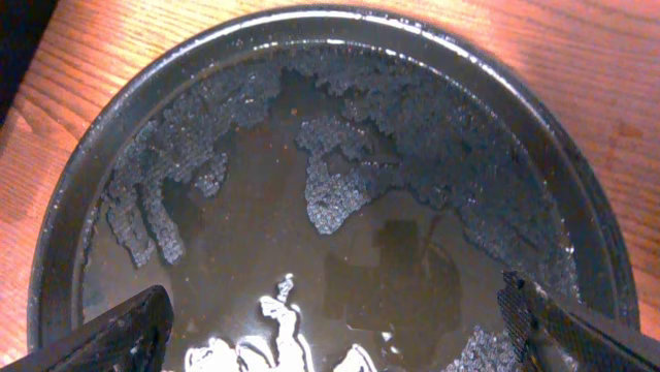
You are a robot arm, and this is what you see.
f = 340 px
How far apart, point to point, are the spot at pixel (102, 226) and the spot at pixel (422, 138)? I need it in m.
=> Roughly 0.24 meters.
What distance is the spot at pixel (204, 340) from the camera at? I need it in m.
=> Roughly 0.22 meters.
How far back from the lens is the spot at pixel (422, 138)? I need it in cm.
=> Roughly 21 centimeters.
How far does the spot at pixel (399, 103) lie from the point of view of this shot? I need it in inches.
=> Roughly 8 inches.
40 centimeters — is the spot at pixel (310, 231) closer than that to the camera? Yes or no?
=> Yes.
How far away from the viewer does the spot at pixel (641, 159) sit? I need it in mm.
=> Roughly 189 millimeters.
